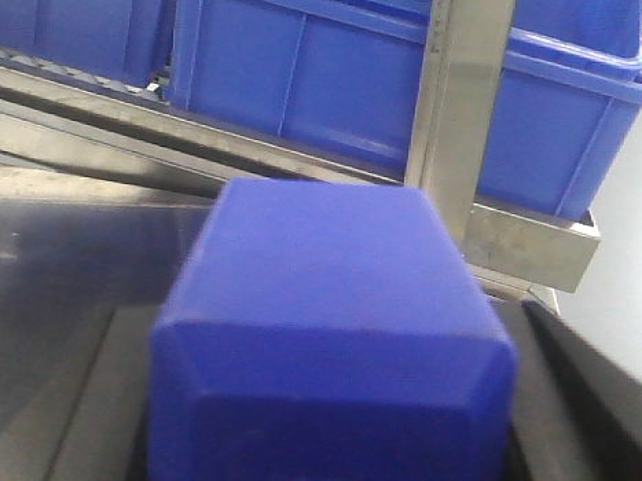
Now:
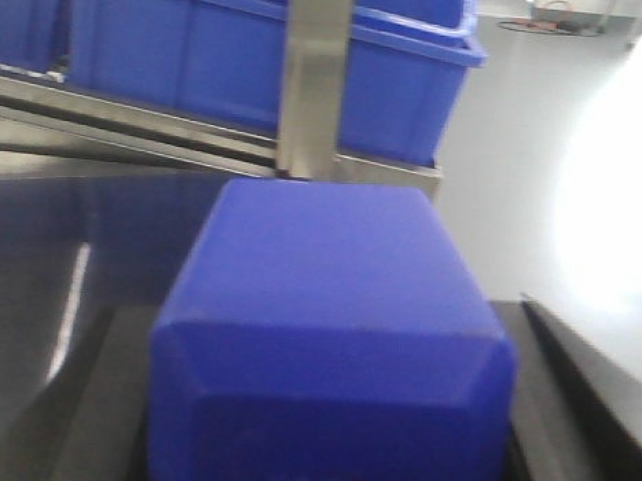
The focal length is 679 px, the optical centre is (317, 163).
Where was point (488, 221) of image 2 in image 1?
[604, 252]
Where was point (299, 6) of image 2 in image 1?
[441, 25]
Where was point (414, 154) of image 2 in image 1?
[566, 207]
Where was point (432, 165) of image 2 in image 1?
[587, 222]
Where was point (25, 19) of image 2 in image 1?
[125, 30]
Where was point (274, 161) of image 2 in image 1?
hidden
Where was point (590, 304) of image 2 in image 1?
out of view
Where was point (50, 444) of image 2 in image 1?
on the gripper
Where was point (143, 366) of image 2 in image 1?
on the gripper
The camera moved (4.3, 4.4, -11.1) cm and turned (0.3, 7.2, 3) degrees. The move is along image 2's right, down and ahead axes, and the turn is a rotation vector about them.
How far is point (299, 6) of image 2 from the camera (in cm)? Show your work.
Match in image 1: (441, 25)
Lens distortion: small
Corrected for the turn = (441, 25) rotated by (-0.3, -7.2, -3) degrees = (347, 27)
Parallax in x = 347 − 299 = 48 px
Pixels from centre = 347 − 317 = 30 px
Depth = (focal length × move right − pixels from centre × move ahead) / parallax = (679 × 4.3 − 30 × (-11.1)) / 48 = (2919.7 − (-333)) / 48 = 3252.7 / 48 = 67.8 cm
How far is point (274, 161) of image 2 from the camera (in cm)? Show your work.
Match in image 1: hidden, so can't triangulate
Depth ≈ 77.5 cm
